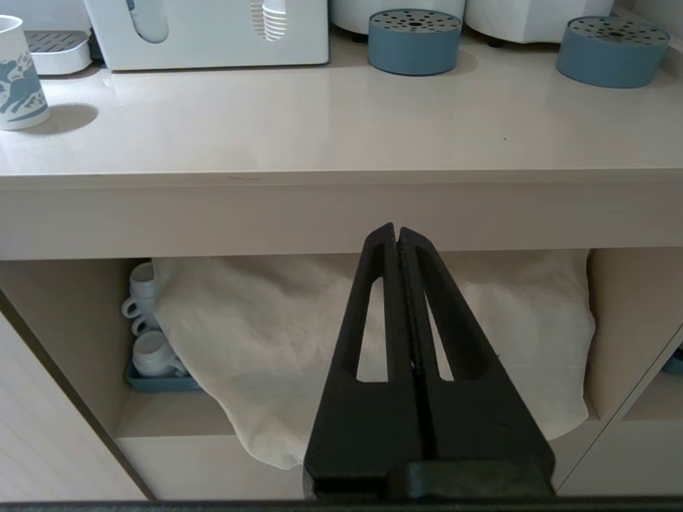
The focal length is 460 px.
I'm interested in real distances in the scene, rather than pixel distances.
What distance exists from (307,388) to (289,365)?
0.054 meters

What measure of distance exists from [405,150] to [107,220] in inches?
11.47

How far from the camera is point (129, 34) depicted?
0.557 m

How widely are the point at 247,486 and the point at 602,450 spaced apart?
65.6 cm

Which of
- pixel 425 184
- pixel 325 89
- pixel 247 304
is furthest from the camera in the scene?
pixel 247 304

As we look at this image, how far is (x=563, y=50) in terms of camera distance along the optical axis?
0.567m

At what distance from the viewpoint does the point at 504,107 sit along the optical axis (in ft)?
1.662

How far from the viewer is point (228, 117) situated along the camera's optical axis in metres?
0.492

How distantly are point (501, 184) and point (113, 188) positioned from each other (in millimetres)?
354

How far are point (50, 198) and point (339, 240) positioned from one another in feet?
0.879

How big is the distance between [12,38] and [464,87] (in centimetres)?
46.1

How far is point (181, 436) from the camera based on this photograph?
29.14 inches

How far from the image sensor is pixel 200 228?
45.5cm

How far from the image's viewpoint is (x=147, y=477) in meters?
0.834

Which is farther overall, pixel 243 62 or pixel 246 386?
pixel 246 386

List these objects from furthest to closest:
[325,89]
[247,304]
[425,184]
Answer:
[247,304] > [325,89] > [425,184]

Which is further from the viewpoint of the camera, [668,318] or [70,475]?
[70,475]

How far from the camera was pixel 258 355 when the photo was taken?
0.731m

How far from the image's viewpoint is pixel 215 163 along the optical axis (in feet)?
1.377

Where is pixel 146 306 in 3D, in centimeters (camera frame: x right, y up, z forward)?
(-32.2, -8.3, 77.2)

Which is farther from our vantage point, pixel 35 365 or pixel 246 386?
pixel 246 386

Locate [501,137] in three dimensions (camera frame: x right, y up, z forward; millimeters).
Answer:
(160, 118, 454)

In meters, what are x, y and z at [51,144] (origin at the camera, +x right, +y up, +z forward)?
(-0.278, 0.108, 0.452)
